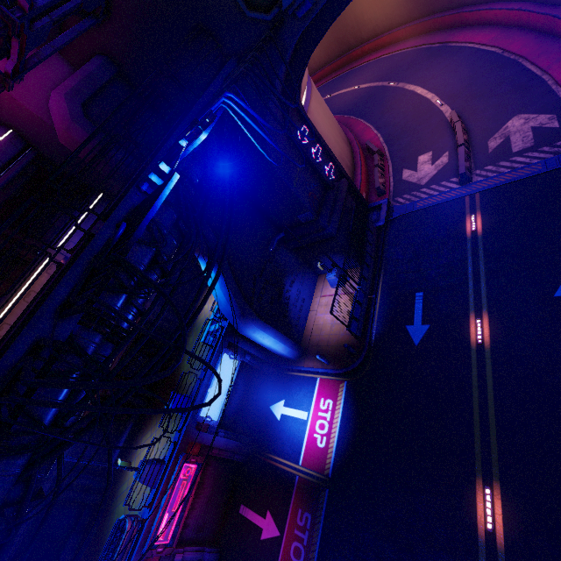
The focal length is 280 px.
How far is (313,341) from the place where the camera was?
57.3 ft

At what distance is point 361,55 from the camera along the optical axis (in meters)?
39.5

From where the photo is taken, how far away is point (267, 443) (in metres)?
15.9

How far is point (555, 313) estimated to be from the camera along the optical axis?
419 inches

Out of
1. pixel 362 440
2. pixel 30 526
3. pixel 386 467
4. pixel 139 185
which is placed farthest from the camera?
pixel 30 526

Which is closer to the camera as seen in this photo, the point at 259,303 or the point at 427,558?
the point at 427,558

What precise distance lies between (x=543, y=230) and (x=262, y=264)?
13469 mm

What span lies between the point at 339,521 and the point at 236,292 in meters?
10.9

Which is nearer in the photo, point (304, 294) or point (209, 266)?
point (209, 266)

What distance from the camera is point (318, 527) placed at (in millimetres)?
11984

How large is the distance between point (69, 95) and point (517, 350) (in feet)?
63.5

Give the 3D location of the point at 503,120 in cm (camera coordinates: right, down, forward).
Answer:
(1371, -983, 1723)

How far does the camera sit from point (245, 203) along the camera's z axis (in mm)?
16312

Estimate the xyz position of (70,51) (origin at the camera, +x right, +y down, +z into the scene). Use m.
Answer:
(-8.82, -9.63, 11.78)

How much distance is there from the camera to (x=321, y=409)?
14.8m

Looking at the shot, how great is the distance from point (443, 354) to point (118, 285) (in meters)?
12.9

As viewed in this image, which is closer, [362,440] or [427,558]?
[427,558]

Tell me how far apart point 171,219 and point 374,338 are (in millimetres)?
11671

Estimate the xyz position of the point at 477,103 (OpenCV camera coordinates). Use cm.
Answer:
(1370, -1230, 1953)

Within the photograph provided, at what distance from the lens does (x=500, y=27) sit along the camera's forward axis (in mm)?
22219

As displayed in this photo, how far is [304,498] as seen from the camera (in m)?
13.0

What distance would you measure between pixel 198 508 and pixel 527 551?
13499mm

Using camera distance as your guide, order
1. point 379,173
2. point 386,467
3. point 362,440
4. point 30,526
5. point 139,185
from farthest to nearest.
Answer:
1. point 379,173
2. point 30,526
3. point 362,440
4. point 386,467
5. point 139,185
